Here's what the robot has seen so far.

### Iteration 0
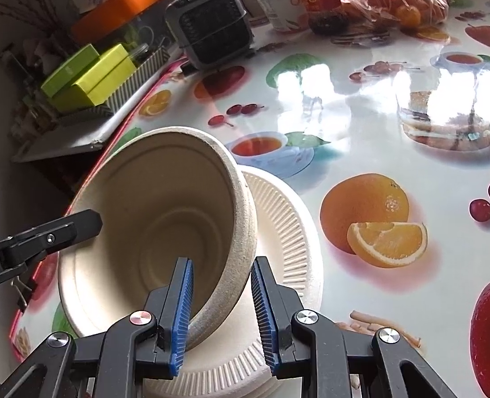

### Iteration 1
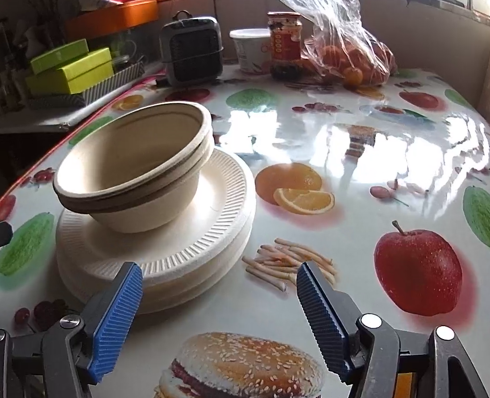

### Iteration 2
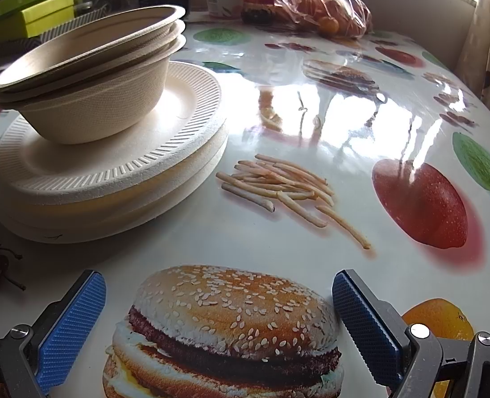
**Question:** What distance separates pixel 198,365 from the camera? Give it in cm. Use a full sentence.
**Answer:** In this image, the depth of pixel 198,365 is roughly 9.1 centimeters.

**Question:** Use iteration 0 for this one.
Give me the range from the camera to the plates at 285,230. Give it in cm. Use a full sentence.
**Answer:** The photo places the plates at 285,230 at a depth of 16.6 centimeters.

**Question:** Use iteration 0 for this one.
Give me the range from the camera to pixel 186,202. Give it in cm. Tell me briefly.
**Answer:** Pixel 186,202 appears at a camera distance of 17.4 centimeters.

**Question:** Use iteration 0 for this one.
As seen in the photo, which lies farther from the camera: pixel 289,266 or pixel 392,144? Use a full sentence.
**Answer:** Checking pixel 289,266 against pixel 392,144, the farther from the camera turns out to be pixel 392,144.

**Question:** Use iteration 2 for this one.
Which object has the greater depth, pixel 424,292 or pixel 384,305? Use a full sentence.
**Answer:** Out of pixel 424,292 and pixel 384,305, the one further from the camera is pixel 424,292.

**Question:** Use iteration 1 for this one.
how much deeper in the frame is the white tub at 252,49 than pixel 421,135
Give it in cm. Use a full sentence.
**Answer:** Compared with pixel 421,135, the white tub at 252,49 is farther from the lens by 18.4 centimeters.

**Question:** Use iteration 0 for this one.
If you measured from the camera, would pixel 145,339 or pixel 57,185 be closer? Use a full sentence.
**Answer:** Of pixel 145,339 and pixel 57,185, the lower depth value goes to pixel 145,339.

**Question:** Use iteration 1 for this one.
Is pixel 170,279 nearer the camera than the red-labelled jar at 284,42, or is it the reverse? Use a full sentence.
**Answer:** Comparing pixel 170,279 with the red-labelled jar at 284,42, the nearer to the camera is pixel 170,279.

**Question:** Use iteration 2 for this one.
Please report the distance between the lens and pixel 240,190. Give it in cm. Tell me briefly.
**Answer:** The range from the camera to pixel 240,190 is 15.4 centimeters.

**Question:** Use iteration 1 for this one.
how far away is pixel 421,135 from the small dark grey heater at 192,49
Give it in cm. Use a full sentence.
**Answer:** A string stretched from the small dark grey heater at 192,49 to pixel 421,135 would measure 41.8 centimeters.

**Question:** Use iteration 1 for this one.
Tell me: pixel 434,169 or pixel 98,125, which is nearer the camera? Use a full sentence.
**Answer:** Comparing pixel 434,169 with pixel 98,125, the nearer to the camera is pixel 434,169.

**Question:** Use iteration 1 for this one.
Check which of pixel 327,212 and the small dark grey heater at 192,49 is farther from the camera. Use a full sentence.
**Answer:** Of pixel 327,212 and the small dark grey heater at 192,49, the camera is farther from the small dark grey heater at 192,49.

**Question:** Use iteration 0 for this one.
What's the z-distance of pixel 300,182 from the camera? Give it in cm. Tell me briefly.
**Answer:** The camera is separated from pixel 300,182 by 21.7 centimeters.

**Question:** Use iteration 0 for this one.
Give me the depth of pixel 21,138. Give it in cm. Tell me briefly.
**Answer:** From the lens, pixel 21,138 is about 78.2 centimeters away.

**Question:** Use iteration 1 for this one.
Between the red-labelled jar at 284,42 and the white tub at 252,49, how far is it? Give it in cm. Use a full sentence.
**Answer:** The red-labelled jar at 284,42 lies at a distance from the white tub at 252,49 of about 8.3 centimeters.

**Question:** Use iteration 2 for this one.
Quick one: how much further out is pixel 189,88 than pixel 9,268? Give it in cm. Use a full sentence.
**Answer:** Behind pixel 9,268, at a greater camera distance, sits pixel 189,88, by 8.5 centimeters.

